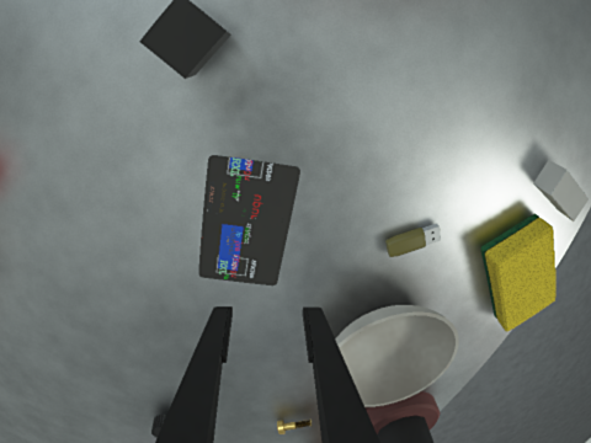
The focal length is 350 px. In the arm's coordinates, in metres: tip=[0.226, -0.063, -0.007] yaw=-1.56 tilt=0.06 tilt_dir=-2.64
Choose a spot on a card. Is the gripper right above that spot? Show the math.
Card: pixel (246, 219)
Where the gripper would land: (264, 220)
Error right in the image ~ -0.010 m
Error up in the image ~ 0.001 m
Image right, in the arm's axes = (cos(yaw), sin(yaw)) = (cos(-1.56), sin(-1.56)) = (0.011, -1.000)
Image up, in the arm's axes = (-sin(yaw), cos(yaw)) = (1.000, 0.011)
Move = error right * image right + error up * image up = -0.010 * (0.011, -1.000) + 0.001 * (1.000, 0.011) = (0.001, 0.010) m
Goal = tip + move = (0.226, -0.063) + (0.001, 0.010) = (0.227, -0.053) m
Distance to move = sqrt(0.001**2 + 0.010**2) = 0.010 m
Lined up (within 0.02 m)? 0.010 < 0.02, so yes
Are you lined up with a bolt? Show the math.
Bolt: pixel (291, 425)
Where the gripper would land: (264, 220)
Error right in the image ~ 0.027 m
Error up in the image ~ -0.225 m
Image right, in the arm's axes = (cos(yaw), sin(yaw)) = (cos(-1.56), sin(-1.56)) = (0.011, -1.000)
Image up, in the arm's axes = (-sin(yaw), cos(yaw)) = (1.000, 0.011)
Move = error right * image right + error up * image up = 0.027 * (0.011, -1.000) + (-0.225) * (1.000, 0.011) = (-0.225, -0.029) m
Goal = tip + move = (0.226, -0.063) + (-0.225, -0.029) = (0.001, -0.092) m
Distance to move = sqrt((-0.225)**2 + (-0.029)**2) = 0.227 m
Lined up (within 0.02 m)? 0.227 >= 0.02, so no
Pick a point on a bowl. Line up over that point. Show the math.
Bowl: pixel (397, 352)
Where the gripper would land: (264, 220)
Error right in the image ~ 0.114 m
Error up in the image ~ -0.125 m
Image right, in the arm's axes = (cos(yaw), sin(yaw)) = (cos(-1.56), sin(-1.56)) = (0.011, -1.000)
Image up, in the arm's axes = (-sin(yaw), cos(yaw)) = (1.000, 0.011)
Move = error right * image right + error up * image up = 0.114 * (0.011, -1.000) + (-0.125) * (1.000, 0.011) = (-0.124, -0.115) m
Goal = tip + move = (0.226, -0.063) + (-0.124, -0.115) = (0.102, -0.178) m
Distance to move = sqrt((-0.124)**2 + (-0.115)**2) = 0.169 m
Lined up before the move (within 0.02 m)? 0.169 >= 0.02, so no
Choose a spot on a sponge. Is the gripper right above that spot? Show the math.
Sponge: pixel (521, 271)
Where the gripper would land: (264, 220)
Error right in the image ~ 0.192 m
Error up in the image ~ -0.031 m
Image right, in the arm's axes = (cos(yaw), sin(yaw)) = (cos(-1.56), sin(-1.56)) = (0.011, -1.000)
Image up, in the arm's axes = (-sin(yaw), cos(yaw)) = (1.000, 0.011)
Move = error right * image right + error up * image up = 0.192 * (0.011, -1.000) + (-0.031) * (1.000, 0.011) = (-0.029, -0.192) m
Goal = tip + move = (0.226, -0.063) + (-0.029, -0.192) = (0.197, -0.255) m
Distance to move = sqrt((-0.029)**2 + (-0.192)**2) = 0.194 m
Lined up (within 0.02 m)? 0.194 >= 0.02, so no
